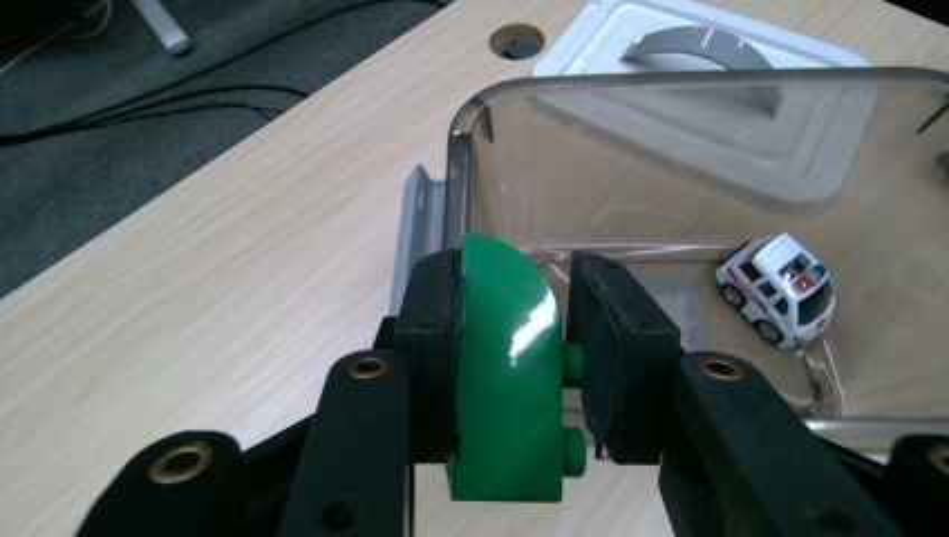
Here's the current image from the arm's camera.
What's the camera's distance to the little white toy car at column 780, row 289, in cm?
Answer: 26.7 cm
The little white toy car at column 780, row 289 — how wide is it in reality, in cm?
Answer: 6.4 cm
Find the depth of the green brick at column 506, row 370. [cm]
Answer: 9.0 cm
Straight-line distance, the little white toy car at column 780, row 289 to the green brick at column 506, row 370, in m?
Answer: 0.241 m
